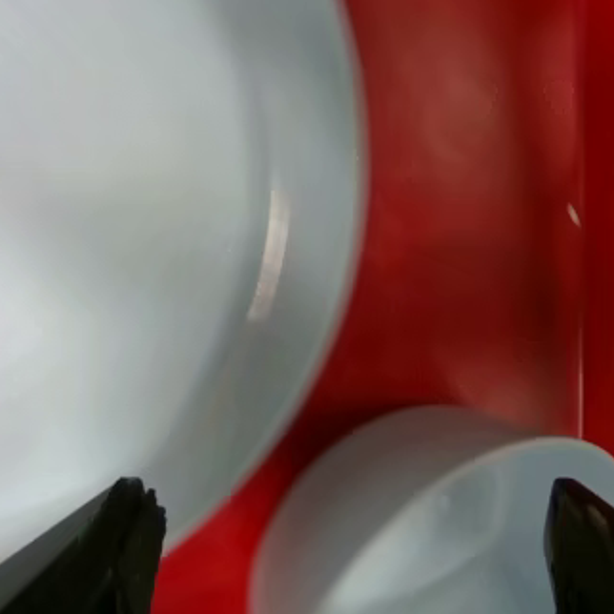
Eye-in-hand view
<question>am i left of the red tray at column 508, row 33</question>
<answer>Yes</answer>
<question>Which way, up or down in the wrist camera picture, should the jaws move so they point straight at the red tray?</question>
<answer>Up, toward the red tray.</answer>
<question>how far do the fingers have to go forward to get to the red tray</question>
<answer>Approx. 4.2 inches.</answer>
